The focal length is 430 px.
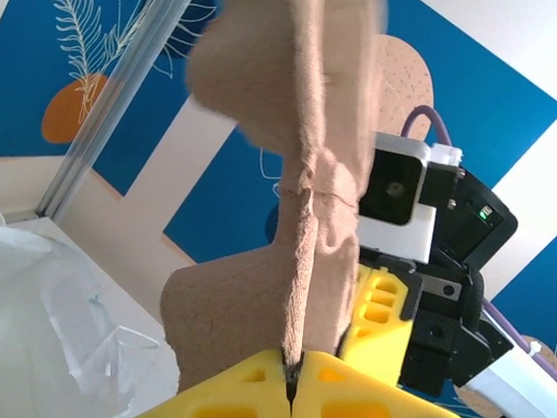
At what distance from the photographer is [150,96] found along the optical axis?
85.2 cm

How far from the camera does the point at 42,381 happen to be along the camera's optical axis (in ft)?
1.407

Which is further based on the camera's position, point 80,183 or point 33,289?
point 80,183

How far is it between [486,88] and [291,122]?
2.201ft

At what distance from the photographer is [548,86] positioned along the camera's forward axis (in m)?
0.642

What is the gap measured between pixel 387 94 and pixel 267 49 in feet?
2.126

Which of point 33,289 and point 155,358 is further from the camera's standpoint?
point 155,358

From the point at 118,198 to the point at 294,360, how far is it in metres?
0.881

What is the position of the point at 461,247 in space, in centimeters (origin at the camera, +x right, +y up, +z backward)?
(12.8, -2.7, -29.8)

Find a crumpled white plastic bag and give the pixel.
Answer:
(35, 316)

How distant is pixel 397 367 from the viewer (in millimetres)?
176

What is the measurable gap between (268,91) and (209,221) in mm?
758

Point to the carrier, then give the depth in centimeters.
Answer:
[302, 118], 9.9 centimeters

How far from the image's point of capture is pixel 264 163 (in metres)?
0.806

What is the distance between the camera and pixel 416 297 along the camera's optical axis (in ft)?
0.650

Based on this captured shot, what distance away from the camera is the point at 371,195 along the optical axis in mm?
225

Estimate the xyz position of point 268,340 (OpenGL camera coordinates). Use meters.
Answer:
(-0.002, -0.033, -0.107)

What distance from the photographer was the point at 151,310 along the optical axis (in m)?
0.902

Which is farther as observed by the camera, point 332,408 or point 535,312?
point 535,312
